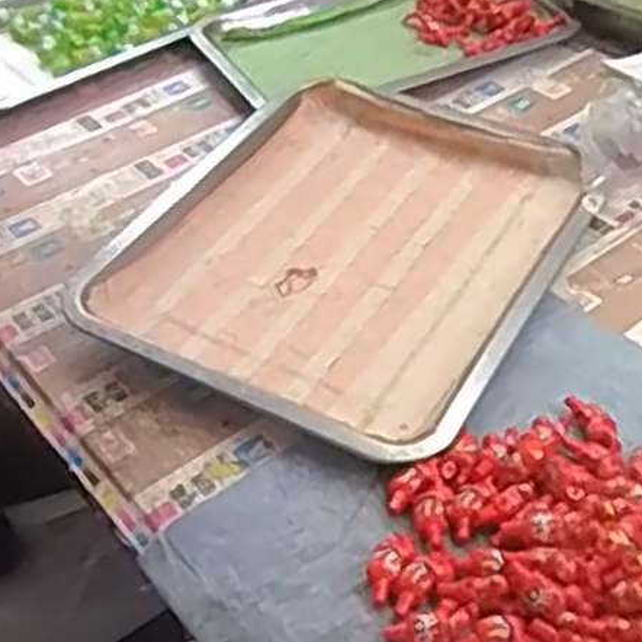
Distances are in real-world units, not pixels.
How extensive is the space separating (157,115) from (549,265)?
376 mm

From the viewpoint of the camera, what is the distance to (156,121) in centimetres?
84.8

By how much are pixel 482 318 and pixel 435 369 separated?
0.167 feet

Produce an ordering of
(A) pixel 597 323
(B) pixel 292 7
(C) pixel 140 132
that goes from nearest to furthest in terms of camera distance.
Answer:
(A) pixel 597 323, (C) pixel 140 132, (B) pixel 292 7

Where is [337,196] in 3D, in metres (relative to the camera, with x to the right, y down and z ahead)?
(0.012, -0.089, 0.728)

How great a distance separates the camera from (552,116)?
81.0 cm

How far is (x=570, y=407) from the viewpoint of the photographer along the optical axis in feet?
1.862

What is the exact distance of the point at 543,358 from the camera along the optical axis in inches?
23.82

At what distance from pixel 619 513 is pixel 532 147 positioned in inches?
12.40

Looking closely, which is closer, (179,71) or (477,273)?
(477,273)

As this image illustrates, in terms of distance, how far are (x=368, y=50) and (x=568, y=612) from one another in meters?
0.600

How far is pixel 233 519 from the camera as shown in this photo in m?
0.537

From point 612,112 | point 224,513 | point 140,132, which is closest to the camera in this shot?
point 224,513

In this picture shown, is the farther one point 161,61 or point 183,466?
point 161,61

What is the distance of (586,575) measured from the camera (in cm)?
47.3

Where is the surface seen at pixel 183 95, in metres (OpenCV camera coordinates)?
(-0.117, -0.194, 0.876)

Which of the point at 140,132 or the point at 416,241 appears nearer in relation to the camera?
the point at 416,241

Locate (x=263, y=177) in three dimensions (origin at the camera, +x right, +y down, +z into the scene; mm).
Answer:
(-41, -104, 742)

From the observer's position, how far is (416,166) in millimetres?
745

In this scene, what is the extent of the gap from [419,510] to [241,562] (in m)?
0.092

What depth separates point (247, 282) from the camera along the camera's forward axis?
66.3 cm

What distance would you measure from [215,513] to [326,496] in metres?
0.058

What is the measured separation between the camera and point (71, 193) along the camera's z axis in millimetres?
775
